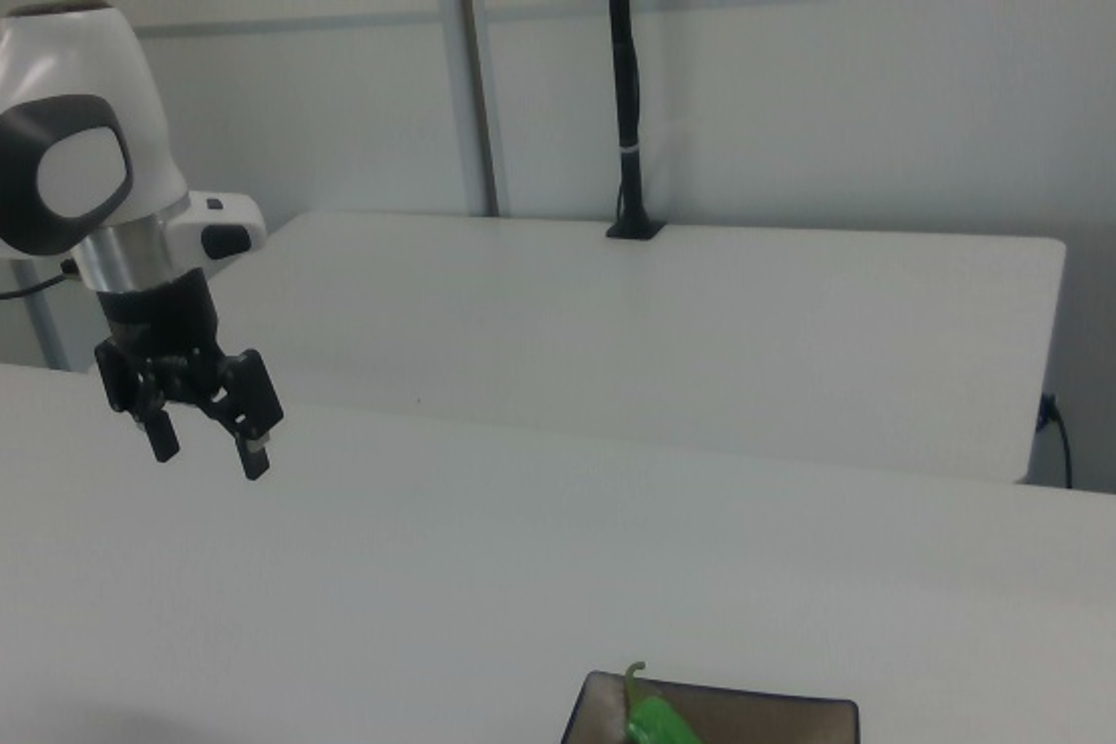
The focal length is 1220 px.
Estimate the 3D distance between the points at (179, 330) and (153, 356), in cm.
2.7
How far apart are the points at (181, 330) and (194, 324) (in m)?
0.01
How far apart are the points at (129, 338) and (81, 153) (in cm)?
16.3
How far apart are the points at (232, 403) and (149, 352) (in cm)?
7.3
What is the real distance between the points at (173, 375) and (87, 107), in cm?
21.1
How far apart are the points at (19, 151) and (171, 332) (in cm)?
18.5
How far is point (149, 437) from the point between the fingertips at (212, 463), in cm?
5.4
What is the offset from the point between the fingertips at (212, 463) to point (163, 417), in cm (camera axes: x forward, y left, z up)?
0.7, 4.0, 3.7
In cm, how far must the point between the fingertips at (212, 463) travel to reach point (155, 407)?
6.2
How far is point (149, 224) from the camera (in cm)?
80.8
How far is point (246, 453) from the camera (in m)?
0.91
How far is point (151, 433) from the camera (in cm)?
95.5
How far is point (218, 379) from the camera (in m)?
0.90
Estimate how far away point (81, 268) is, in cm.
83.4
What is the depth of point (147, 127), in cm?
78.8
